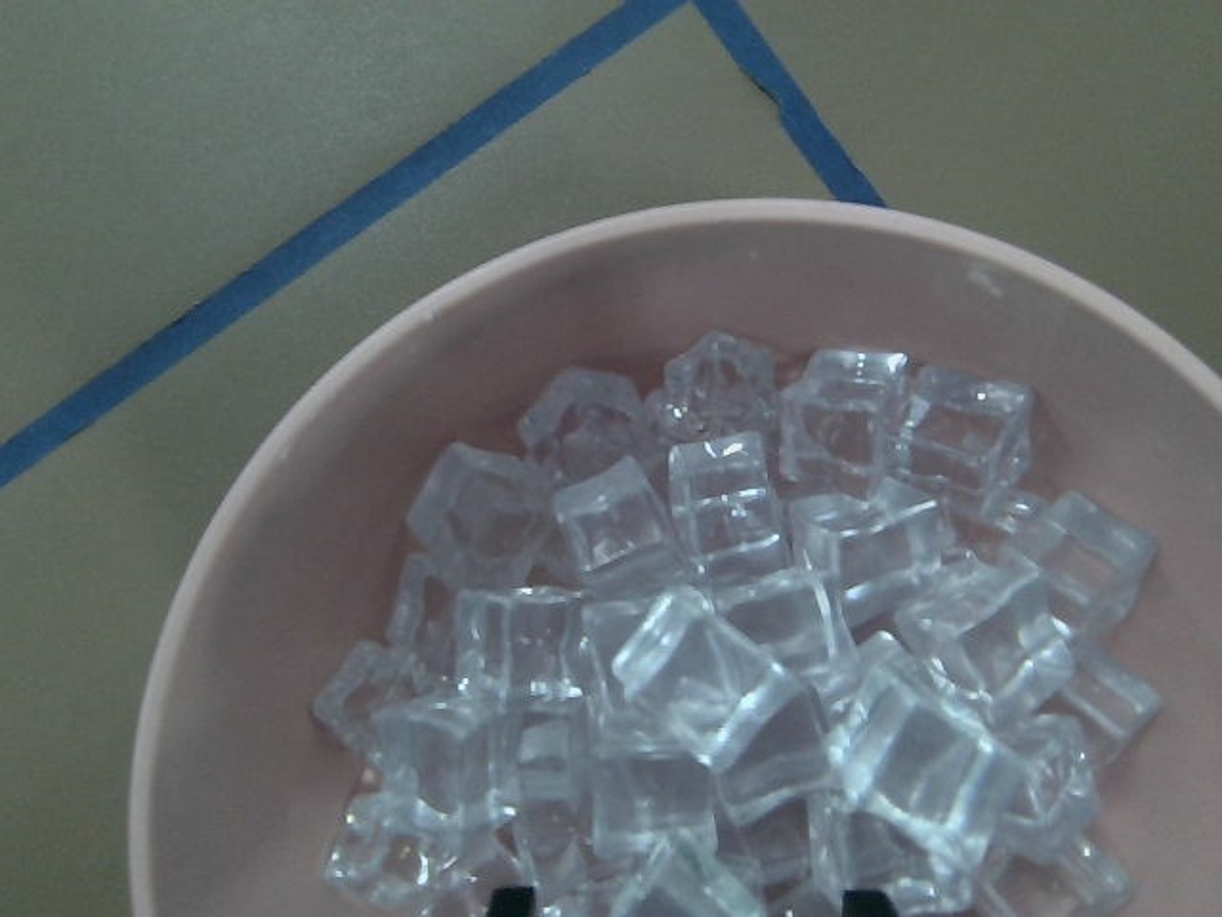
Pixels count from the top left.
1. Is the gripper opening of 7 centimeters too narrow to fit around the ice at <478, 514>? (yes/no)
No.
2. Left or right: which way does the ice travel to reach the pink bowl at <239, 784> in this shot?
Left.
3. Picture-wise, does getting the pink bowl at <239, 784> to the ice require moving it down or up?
Up.
